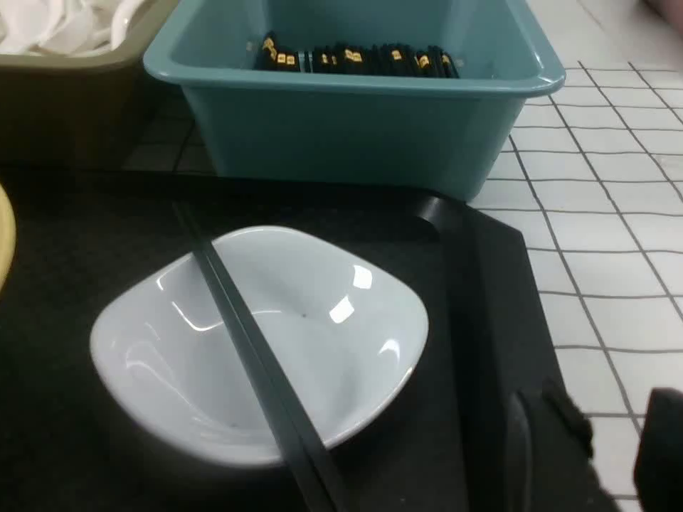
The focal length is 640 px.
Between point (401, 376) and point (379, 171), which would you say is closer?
point (401, 376)

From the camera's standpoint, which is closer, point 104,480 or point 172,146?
point 104,480

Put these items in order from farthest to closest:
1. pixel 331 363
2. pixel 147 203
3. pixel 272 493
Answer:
pixel 147 203
pixel 331 363
pixel 272 493

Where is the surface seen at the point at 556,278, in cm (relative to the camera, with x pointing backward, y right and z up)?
(-34.8, 11.7, -1.2)

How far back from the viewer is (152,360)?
269mm

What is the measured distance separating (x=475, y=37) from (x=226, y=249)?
317mm

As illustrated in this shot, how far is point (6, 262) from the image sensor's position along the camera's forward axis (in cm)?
21.9

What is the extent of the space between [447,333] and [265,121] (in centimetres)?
16.0

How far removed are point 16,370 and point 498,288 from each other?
21.3 cm

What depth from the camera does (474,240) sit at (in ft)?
1.055

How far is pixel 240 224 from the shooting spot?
1.224ft

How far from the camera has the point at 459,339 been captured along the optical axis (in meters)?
0.291

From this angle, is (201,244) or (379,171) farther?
(379,171)

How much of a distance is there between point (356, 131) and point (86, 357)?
0.187m

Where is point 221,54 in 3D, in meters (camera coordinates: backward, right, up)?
(-0.460, -0.084, 0.142)

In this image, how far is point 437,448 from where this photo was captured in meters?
0.252

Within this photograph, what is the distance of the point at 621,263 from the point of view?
361mm

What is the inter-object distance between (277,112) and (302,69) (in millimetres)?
210

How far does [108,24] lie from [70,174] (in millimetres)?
126

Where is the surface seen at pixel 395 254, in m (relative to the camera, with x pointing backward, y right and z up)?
(-0.353, 0.030, 0.001)

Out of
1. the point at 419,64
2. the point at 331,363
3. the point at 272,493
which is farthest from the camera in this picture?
the point at 419,64

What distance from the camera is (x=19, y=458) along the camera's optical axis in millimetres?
248

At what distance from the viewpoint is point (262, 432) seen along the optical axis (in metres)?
0.254
